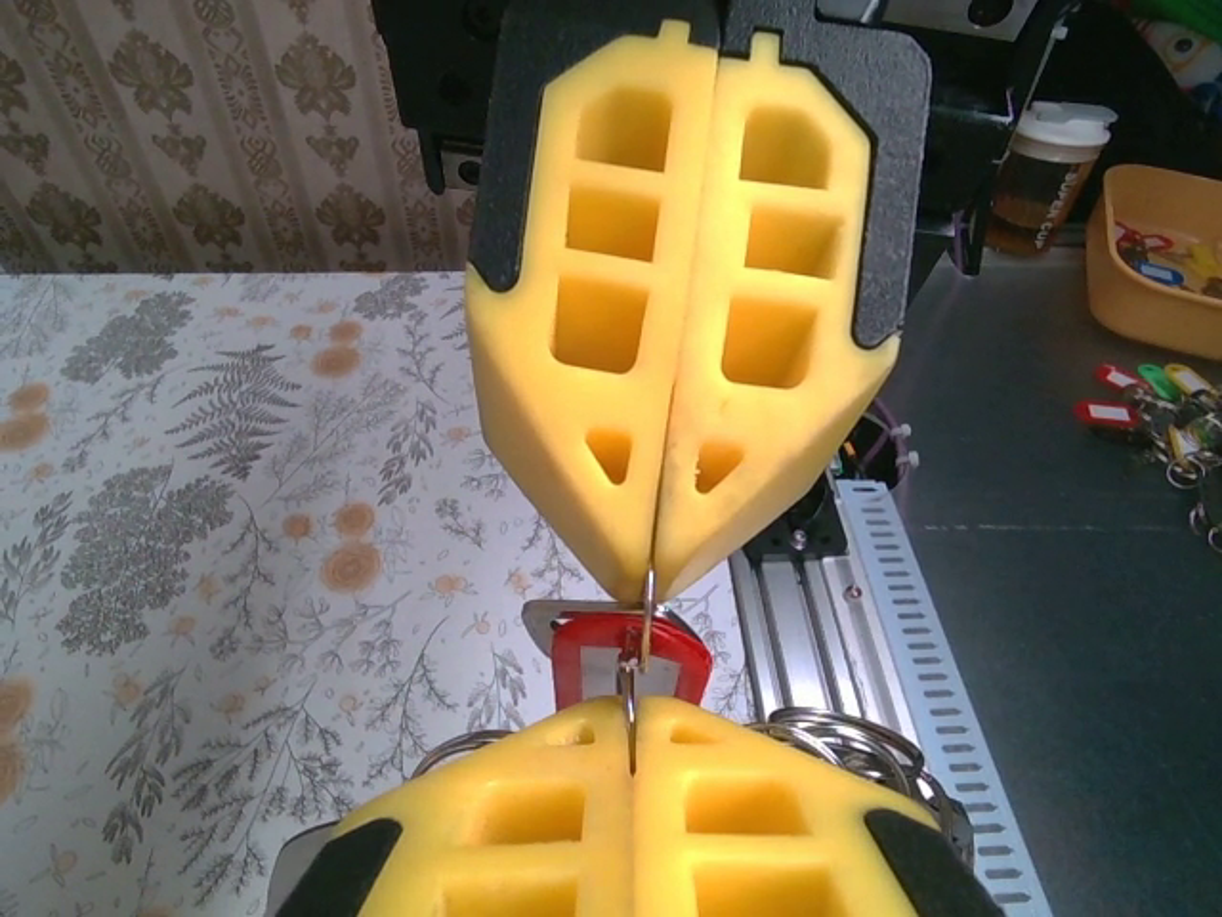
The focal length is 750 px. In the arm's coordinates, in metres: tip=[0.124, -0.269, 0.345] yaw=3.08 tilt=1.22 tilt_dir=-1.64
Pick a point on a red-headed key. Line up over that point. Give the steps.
Red-headed key: pixel (575, 660)
Going straight down, the gripper lands: below the picture
Error right in the picture: about -0.008 m
Error up in the picture: about 0.011 m
Picture right, in the arm's axes = (cos(yaw), sin(yaw)) = (cos(3.08), sin(3.08)) = (-0.998, 0.062)
Picture up, in the arm's axes = (-sin(yaw), cos(yaw)) = (-0.062, -0.998)
Move = error right * picture right + error up * picture up = -0.008 * (-0.998, 0.062) + 0.011 * (-0.062, -0.998) = (0.007, -0.011) m
Target = tip + move = (0.124, -0.269) + (0.007, -0.011) = (0.131, -0.280) m
Length of the move = sqrt(0.007^2 + (-0.011)^2) = 0.013 m
Lined up to begin with (within 0.02 m)? 0.013 < 0.02, so yes
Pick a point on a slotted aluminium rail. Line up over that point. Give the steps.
Slotted aluminium rail: pixel (898, 629)
Going straight down, the gripper lands: below the picture
Error right in the picture: about 0.181 m
Error up in the picture: about 0.216 m
Picture right, in the arm's axes = (cos(yaw), sin(yaw)) = (cos(3.08), sin(3.08)) = (-0.998, 0.062)
Picture up, in the arm's axes = (-sin(yaw), cos(yaw)) = (-0.062, -0.998)
Move = error right * picture right + error up * picture up = 0.181 * (-0.998, 0.062) + 0.216 * (-0.062, -0.998) = (-0.194, -0.204) m
Target = tip + move = (0.124, -0.269) + (-0.194, -0.204) = (-0.070, -0.473) m
Length of the move = sqrt((-0.194)^2 + (-0.204)^2) = 0.282 m
Lined up to begin with (within 0.02 m)? 0.282 >= 0.02, so no
